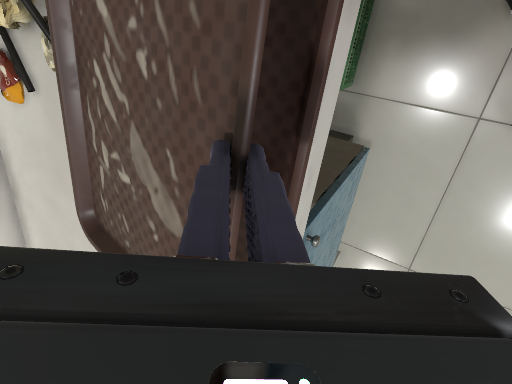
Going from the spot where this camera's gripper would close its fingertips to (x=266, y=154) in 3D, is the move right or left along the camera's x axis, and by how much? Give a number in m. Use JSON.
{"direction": "right", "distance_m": 0.023}

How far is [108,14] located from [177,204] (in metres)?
0.179

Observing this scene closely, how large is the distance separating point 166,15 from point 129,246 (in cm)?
26.6

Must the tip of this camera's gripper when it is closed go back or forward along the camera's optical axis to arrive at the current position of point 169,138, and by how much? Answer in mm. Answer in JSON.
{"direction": "forward", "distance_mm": 51}

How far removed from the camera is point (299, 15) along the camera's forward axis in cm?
24.2

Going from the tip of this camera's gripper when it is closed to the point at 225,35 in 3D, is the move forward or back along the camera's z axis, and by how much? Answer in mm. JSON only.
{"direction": "back", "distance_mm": 20}

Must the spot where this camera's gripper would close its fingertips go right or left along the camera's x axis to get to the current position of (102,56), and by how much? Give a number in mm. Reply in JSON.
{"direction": "left", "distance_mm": 137}

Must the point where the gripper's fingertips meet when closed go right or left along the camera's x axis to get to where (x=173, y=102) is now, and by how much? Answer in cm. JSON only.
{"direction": "left", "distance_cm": 5.1}

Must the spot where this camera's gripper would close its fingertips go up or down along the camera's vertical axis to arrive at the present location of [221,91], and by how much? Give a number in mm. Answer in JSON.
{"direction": "up", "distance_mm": 43}

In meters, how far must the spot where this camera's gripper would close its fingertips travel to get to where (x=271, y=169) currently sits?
0.102

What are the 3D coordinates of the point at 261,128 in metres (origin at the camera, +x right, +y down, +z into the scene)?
(0.005, -0.060, 0.294)

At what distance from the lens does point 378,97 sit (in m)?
1.057

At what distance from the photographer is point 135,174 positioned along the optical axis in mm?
318

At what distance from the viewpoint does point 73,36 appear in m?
0.332

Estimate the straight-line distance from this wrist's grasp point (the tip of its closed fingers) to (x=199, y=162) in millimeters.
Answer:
43

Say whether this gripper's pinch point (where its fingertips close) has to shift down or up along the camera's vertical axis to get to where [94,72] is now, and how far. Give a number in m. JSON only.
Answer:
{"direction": "up", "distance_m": 0.103}

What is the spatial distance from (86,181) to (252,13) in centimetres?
35.2

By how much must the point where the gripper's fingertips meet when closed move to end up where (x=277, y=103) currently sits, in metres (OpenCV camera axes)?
(0.032, -0.057, 0.070)

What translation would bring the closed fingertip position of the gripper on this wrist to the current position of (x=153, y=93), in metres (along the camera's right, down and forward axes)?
(-0.072, -0.060, 0.050)

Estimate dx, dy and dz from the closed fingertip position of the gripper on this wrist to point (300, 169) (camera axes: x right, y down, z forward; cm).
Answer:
(5.2, 0.3, 6.1)
